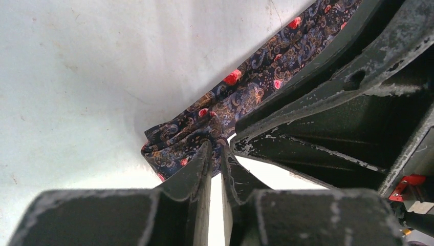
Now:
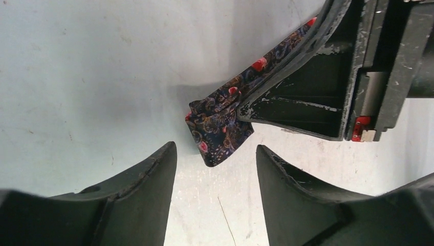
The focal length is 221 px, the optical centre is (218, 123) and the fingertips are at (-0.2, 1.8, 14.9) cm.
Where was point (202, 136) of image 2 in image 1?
[156, 169]
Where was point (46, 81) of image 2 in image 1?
out of view
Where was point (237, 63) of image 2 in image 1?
[206, 78]
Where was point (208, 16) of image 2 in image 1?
[168, 28]
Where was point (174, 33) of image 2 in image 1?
[130, 52]
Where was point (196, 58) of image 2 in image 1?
[158, 78]
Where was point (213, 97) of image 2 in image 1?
[175, 123]
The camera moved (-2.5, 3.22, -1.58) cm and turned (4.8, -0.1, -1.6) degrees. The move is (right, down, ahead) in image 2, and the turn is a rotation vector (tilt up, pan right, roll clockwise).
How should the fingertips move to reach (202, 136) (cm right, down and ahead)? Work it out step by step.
In image 1: (156, 169)
Lens distortion: small
Without the rotation = (156, 169) rotated by (-4.8, 0.1, 1.6) degrees = (154, 187)
Disparity in y = 187 - 136 = 51 px
Pixels from centre = 187 - 123 = 64 px
Depth = (focal length * move down - pixels from centre * move ahead) / disparity = (221 * 3.22 - 64 * (-1.58)) / 51 = (711.62 - (-101.12)) / 51 = 812.74 / 51 = 15.9 cm
Right of the camera = (x - centre x) * depth / focal length = (202 - 218) * 15.9 / 221 = -1.2 cm
Down from the camera = (y - centre y) * depth / focal length = (136 - 123) * 15.9 / 221 = 0.9 cm
Offset = (right, down, depth) - fingertips = (-1.2, 0.9, 15.9) - (-0.2, 1.8, 14.9) = (-1.0, -0.9, 1.0) cm
Between the fingers? maybe
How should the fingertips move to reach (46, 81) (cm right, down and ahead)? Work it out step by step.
In image 1: out of view, so can't triangulate
Depth by eye ≈ 13.1 cm
Right of the camera ≈ -10.4 cm
Down from the camera ≈ -2.5 cm
Offset = (right, down, depth) - fingertips = (-10.4, -2.5, 13.1) - (-0.2, 1.8, 14.9) = (-10.2, -4.3, -1.8) cm
Between the fingers? no
